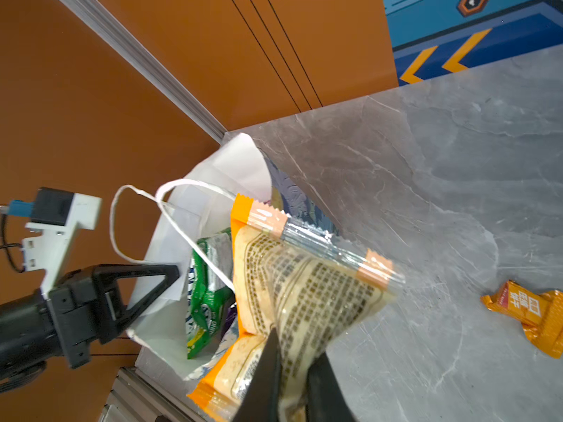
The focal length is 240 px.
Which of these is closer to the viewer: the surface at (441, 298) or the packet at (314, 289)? The packet at (314, 289).
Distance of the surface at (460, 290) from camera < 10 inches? No.
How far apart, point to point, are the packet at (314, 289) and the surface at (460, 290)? Approximately 13.8 inches.
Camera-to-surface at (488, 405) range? Approximately 10.7 inches.
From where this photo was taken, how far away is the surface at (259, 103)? Approximately 28.5 inches.
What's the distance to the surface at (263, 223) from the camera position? Approximately 4.2 inches.
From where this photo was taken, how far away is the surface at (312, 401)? Approximately 2.5 inches.
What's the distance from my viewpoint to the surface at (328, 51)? Approximately 20.6 inches.
